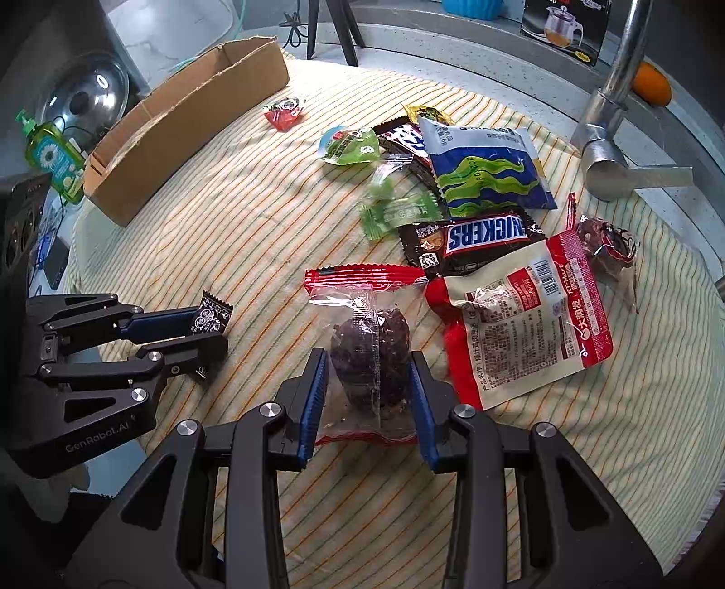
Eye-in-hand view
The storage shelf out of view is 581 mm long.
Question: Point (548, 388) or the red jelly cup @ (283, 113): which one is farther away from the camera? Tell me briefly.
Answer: The red jelly cup @ (283, 113) sits farther back.

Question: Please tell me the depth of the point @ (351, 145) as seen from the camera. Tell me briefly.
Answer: Its depth is about 6.8 inches.

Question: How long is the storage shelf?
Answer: 581 mm

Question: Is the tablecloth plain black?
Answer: No, it is a light cloth with colored stripes.

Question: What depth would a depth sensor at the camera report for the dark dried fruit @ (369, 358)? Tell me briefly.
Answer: About 4.0 inches.

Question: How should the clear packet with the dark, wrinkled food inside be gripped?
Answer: Gently, without crushing it

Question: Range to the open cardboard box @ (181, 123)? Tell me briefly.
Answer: The open cardboard box @ (181, 123) sits about 7.5 inches away.

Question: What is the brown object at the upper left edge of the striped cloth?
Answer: It is an open cardboard box.

